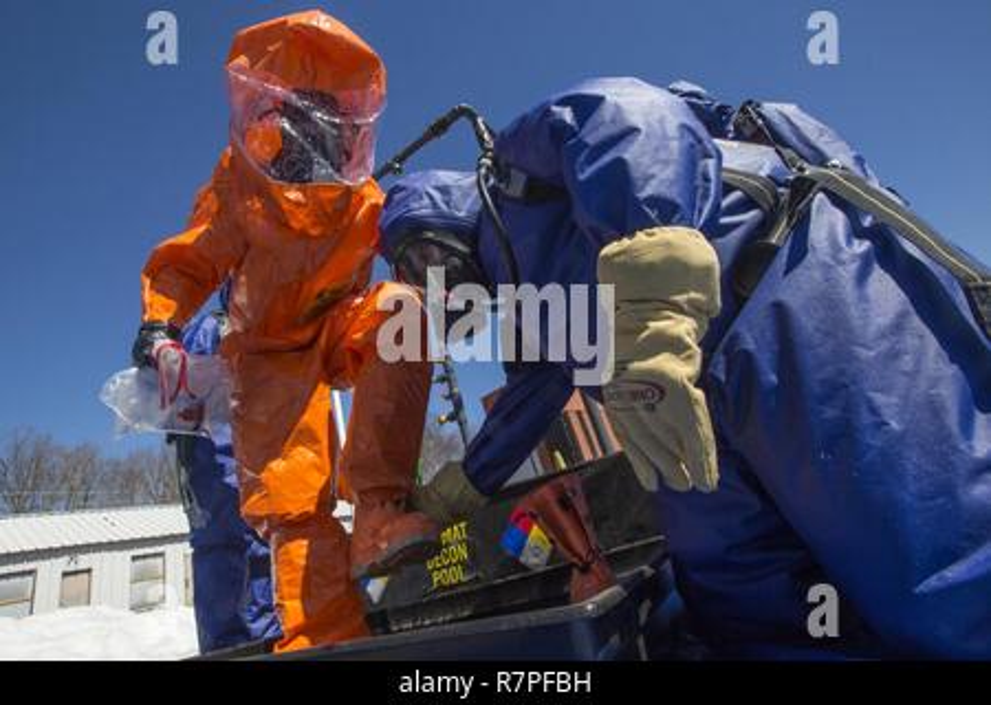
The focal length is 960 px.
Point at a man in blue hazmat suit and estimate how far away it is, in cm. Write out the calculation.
Location: (223, 525)
Edge pixels: (197, 318), (236, 644)
Size in the image = √((236 − 197)² + (644 − 318)²) = 328 px
True size ≈ 105.5 cm
Depth = focal length × true size / size in the image = 960 × 105.5 / 328 = 308.8 cm
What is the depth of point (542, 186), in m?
1.743
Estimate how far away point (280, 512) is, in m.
2.296
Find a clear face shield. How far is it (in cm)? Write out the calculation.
Location: (305, 131)
Edge pixels: (232, 109), (373, 150)
Size in the image = √((373 − 232)² + (150 − 109)²) = 147 px
True size ≈ 38.8 cm
Depth = focal length × true size / size in the image = 960 × 38.8 / 147 = 253.4 cm
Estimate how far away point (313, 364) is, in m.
2.527
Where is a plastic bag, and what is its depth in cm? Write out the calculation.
Location: (172, 397)
Edge pixels: (100, 399), (230, 393)
Size in the image = √((230 − 100)² + (399 − 393)²) = 130 px
True size ≈ 34.7 cm
Depth = focal length × true size / size in the image = 960 × 34.7 / 130 = 256.2 cm
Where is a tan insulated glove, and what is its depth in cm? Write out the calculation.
Location: (661, 353)
Edge pixels: (657, 228), (668, 485)
Size in the image = √((668 − 657)² + (485 − 228)²) = 257 px
True size ≈ 38.1 cm
Depth = focal length × true size / size in the image = 960 × 38.1 / 257 = 142.3 cm
